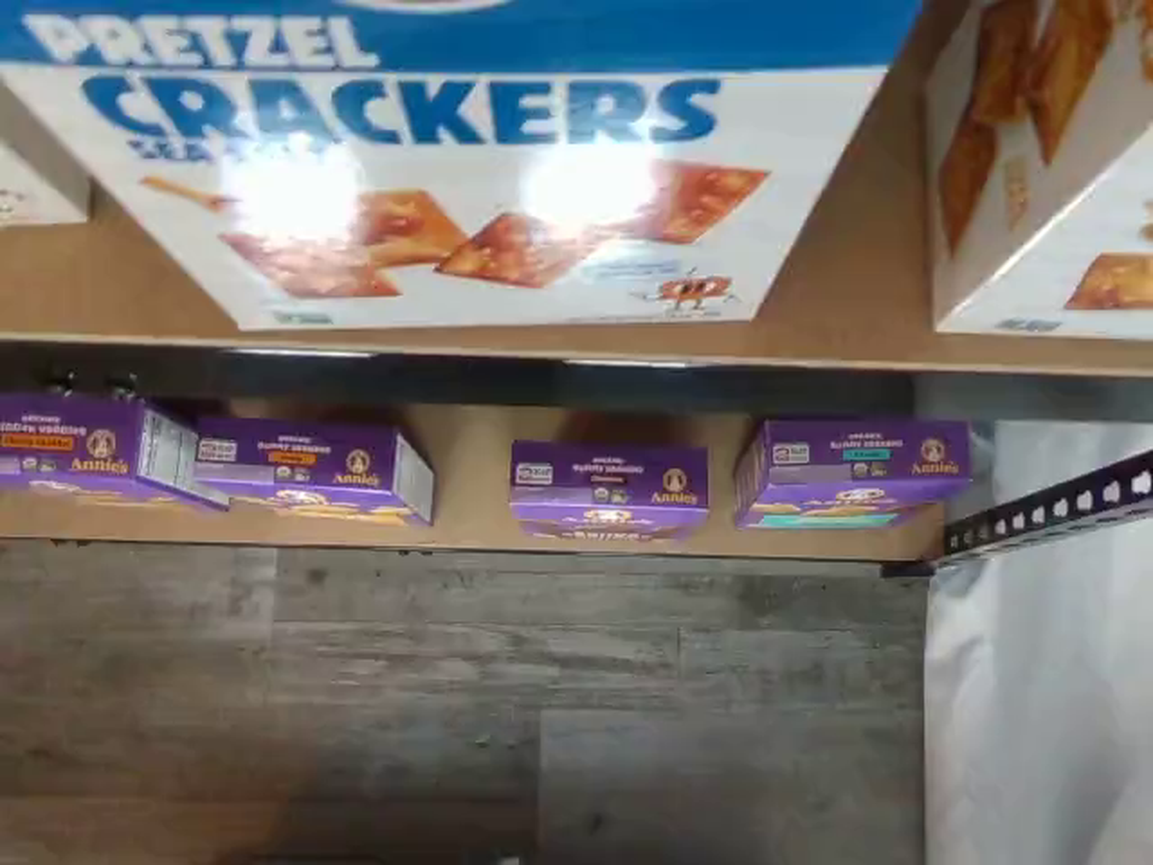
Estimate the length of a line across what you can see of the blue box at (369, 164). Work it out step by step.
Actual size ≈ 14.0 cm
Edges: (83, 164), (835, 164)
Apparent size = 835 − 83 = 752 px
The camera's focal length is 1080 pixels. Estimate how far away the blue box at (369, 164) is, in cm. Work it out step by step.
Depth = focal length × actual size / apparent size = 1080 × 14.0 / 752 = 20.1 cm
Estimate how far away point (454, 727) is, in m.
0.985
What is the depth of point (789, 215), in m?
0.228
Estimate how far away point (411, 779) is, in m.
0.978
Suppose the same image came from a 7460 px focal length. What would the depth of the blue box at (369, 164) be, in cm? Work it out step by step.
Depth = focal length × actual size / apparent size = 7460 × 14.0 / 752 = 138.9 cm
